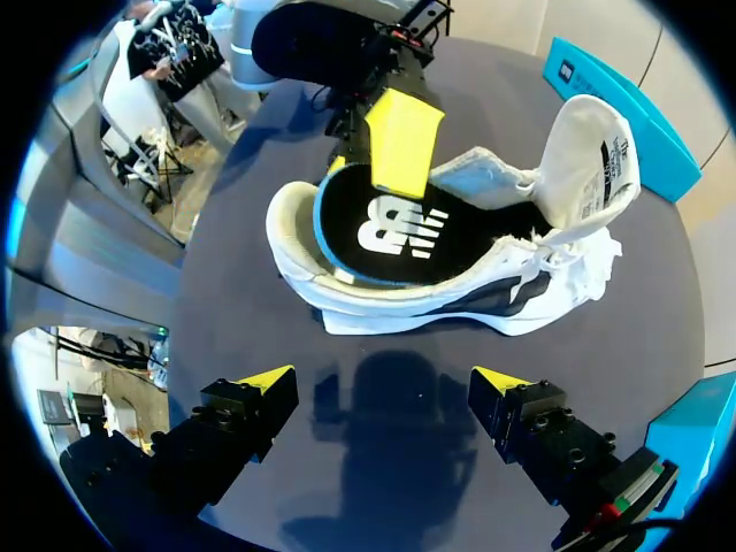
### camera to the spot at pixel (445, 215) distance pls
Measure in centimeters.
11.0 cm

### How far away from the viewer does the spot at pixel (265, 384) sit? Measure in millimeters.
79 mm

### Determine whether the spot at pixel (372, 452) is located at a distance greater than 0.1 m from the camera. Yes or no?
Yes

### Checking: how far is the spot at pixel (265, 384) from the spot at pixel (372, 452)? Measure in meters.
0.142 m

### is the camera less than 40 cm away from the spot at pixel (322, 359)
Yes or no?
Yes

